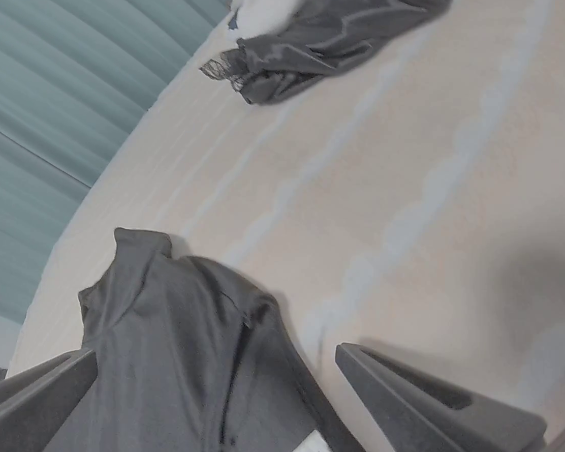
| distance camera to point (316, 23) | 0.200 meters |
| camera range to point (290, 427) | 0.099 meters |
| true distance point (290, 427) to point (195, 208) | 0.200 meters |
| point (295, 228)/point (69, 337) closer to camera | point (295, 228) |
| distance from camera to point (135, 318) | 0.206 meters |
